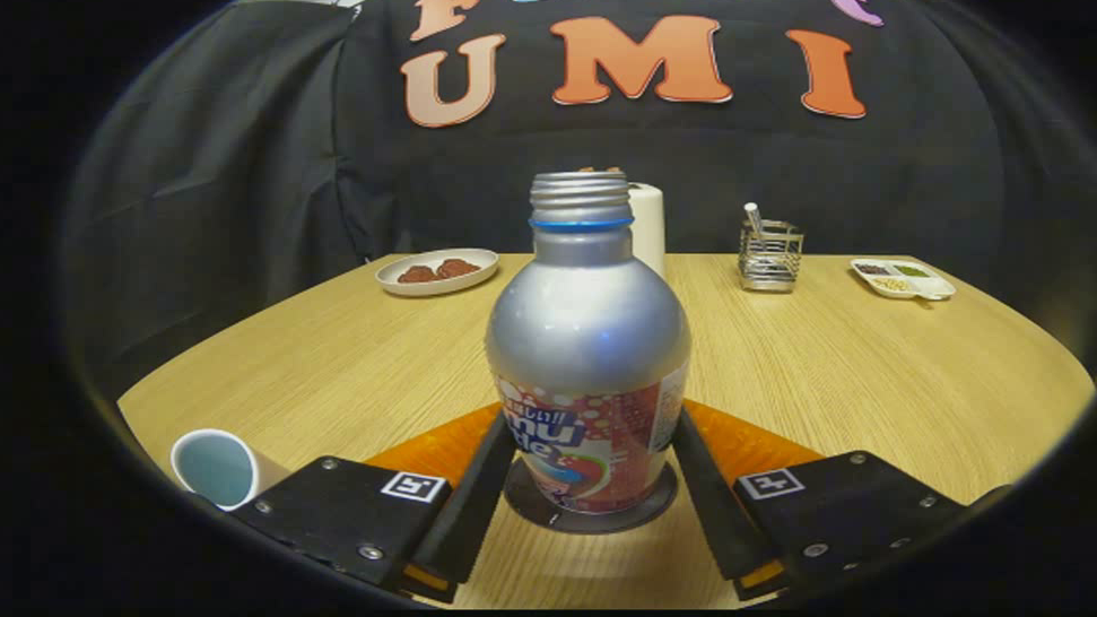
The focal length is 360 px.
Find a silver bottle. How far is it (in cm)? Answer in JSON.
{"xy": [590, 341], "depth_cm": 9.7}
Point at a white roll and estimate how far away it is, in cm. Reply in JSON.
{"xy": [645, 198], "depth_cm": 51.3}
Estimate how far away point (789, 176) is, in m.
0.706
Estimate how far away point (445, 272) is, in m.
0.641
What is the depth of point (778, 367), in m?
0.304
